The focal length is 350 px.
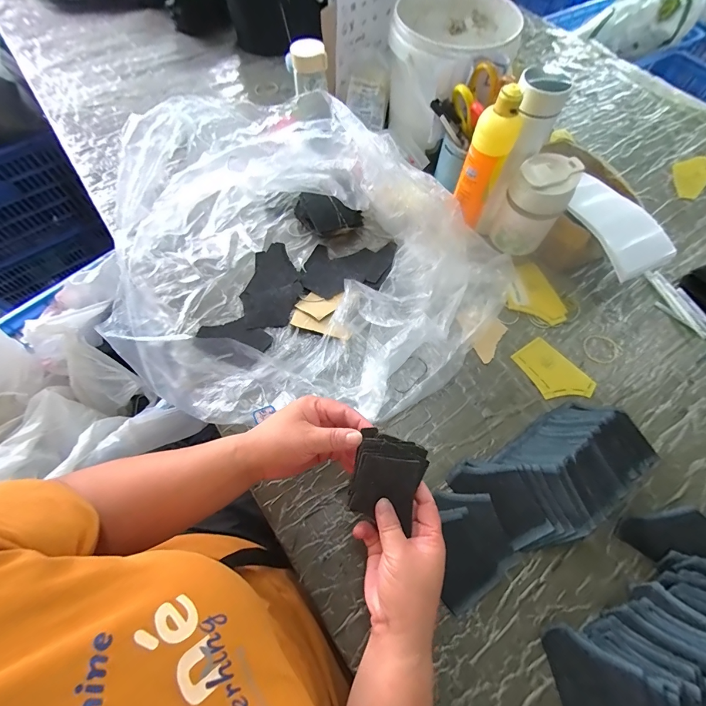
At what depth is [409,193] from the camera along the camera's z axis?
41.2 cm

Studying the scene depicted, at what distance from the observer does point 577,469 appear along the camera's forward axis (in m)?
0.391

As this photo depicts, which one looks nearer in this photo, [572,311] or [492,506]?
[492,506]

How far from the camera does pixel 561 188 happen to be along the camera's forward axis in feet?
1.472

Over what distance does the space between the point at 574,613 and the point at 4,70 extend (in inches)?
57.90

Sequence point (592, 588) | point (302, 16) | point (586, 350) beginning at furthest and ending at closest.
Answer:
point (302, 16) > point (586, 350) > point (592, 588)

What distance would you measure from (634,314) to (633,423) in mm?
183

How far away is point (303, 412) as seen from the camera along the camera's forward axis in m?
0.343

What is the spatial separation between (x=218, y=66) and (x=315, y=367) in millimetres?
823

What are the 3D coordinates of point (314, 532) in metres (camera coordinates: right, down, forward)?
(-0.044, 0.206, 0.396)

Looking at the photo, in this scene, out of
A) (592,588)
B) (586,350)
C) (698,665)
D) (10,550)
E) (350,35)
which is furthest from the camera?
(350,35)

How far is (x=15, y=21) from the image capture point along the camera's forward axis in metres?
0.840

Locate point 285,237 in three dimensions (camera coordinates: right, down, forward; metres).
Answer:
(-0.117, -0.200, 0.598)

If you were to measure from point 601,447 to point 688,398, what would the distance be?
0.633ft

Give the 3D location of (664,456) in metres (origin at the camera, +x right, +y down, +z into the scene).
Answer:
(0.403, 0.133, 0.447)

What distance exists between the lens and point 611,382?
0.490 meters

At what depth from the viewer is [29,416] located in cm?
59.0

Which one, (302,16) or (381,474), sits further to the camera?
(302,16)

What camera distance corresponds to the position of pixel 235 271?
21.04 inches

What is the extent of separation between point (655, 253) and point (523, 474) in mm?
374

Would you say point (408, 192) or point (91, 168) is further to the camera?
point (91, 168)

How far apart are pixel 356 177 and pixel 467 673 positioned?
1.919ft

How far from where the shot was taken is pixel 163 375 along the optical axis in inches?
17.99
